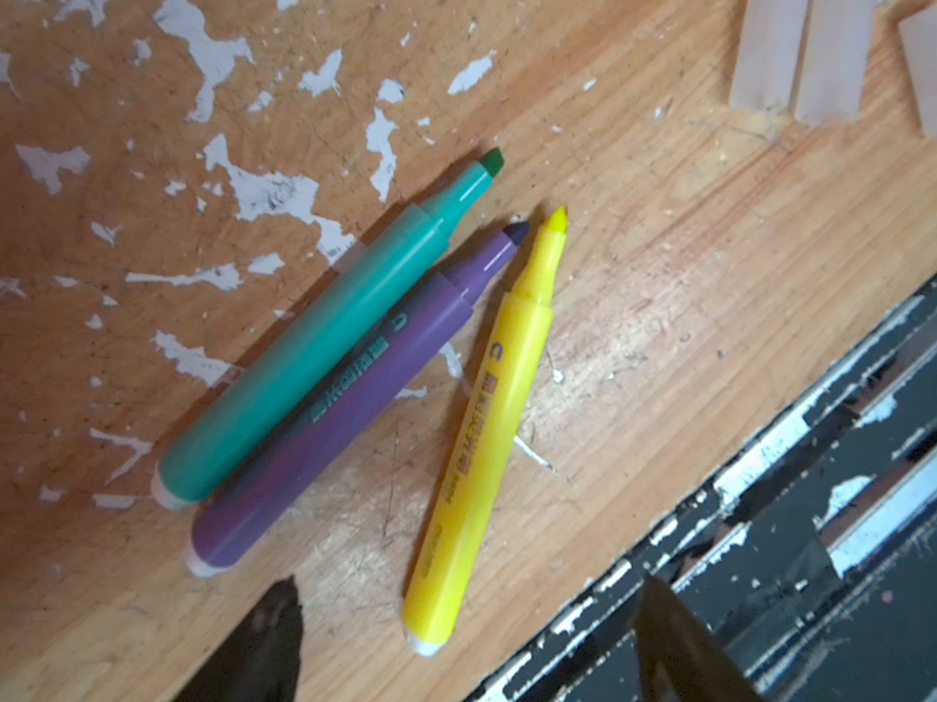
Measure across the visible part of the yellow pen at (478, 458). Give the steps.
Real size ~ 12.5 cm
Edges: (415, 650), (561, 208)
Apparent size = sqrt((561 - 415)**2 + (650 - 208)**2) = 465 px
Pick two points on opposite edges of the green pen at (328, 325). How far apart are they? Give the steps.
Real size ~ 1.5 cm
Edges: (309, 307), (350, 347)
Apparent size = sqrt((350 - 309)**2 + (347 - 307)**2) = 57 px
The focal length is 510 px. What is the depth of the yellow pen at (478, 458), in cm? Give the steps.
Distance from the camera = focal length * real size / apparent size = 510 * 12.5 / 465 = 13.7 cm
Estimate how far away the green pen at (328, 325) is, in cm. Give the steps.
Distance from the camera = focal length * real size / apparent size = 510 * 1.5 / 57 = 13.4 cm
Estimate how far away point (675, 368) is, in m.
0.159
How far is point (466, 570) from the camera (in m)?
0.145
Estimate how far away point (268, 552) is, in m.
0.148
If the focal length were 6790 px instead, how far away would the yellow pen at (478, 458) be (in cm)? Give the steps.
Distance from the camera = focal length * real size / apparent size = 6790 * 12.5 / 465 = 182.5 cm
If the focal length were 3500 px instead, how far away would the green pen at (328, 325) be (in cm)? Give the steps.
Distance from the camera = focal length * real size / apparent size = 3500 * 1.5 / 57 = 92.1 cm
